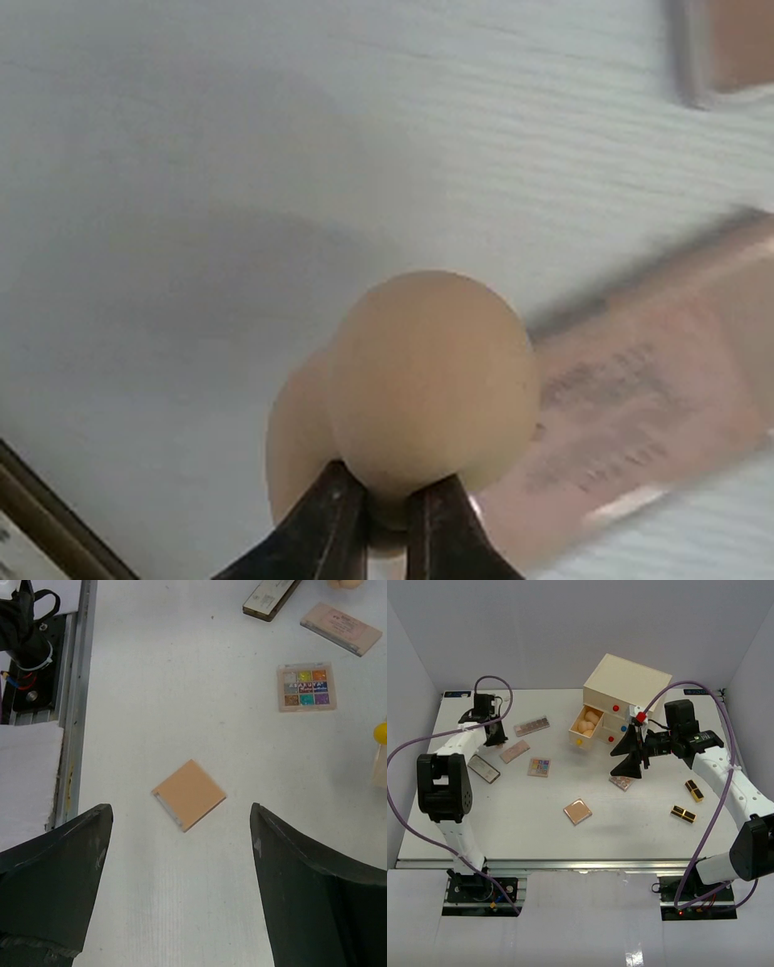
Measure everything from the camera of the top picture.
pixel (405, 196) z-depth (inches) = 7.8
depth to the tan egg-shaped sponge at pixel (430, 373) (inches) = 5.3
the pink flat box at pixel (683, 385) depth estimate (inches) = 7.7
